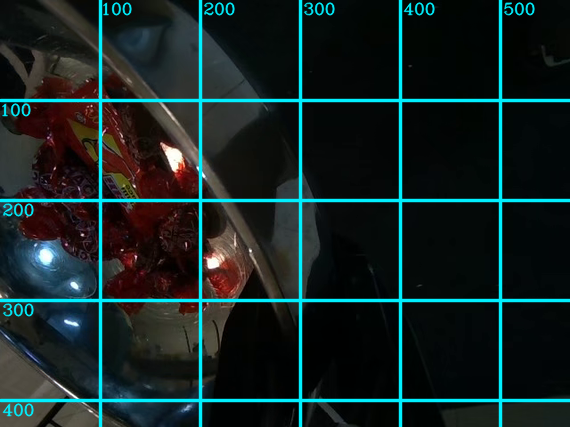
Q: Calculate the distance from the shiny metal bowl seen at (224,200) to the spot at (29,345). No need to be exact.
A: approximately 8 in
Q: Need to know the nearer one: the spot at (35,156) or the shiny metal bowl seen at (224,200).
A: the shiny metal bowl seen at (224,200)
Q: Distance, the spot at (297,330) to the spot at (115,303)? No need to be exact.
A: approximately 6 in
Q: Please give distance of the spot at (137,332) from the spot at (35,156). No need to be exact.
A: approximately 4 in
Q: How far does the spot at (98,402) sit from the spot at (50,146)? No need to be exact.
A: approximately 5 in
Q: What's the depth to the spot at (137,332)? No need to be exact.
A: approximately 8 in
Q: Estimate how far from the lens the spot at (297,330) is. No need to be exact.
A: approximately 3 in
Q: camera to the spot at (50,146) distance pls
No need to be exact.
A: approximately 6 in
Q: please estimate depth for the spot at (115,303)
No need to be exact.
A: approximately 8 in
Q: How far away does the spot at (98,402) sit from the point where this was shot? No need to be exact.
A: approximately 7 in
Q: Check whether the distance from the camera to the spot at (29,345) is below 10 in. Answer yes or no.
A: yes
